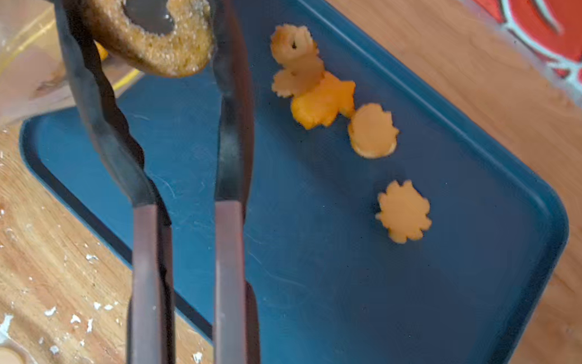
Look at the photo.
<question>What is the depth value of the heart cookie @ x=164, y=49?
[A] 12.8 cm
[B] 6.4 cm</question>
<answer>A</answer>
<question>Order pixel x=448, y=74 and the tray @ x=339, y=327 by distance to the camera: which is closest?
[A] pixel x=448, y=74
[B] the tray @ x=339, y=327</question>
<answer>B</answer>
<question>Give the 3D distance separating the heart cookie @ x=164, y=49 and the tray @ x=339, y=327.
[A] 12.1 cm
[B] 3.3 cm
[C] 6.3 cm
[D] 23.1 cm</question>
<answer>D</answer>
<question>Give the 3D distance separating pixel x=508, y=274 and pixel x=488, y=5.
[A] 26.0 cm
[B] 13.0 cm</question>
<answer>A</answer>
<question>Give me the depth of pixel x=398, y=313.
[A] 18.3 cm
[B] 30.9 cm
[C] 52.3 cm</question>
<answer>B</answer>
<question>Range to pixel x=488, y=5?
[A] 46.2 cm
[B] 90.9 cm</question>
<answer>A</answer>
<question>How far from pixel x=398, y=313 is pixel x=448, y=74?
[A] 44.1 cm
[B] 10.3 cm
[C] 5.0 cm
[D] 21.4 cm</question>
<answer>D</answer>
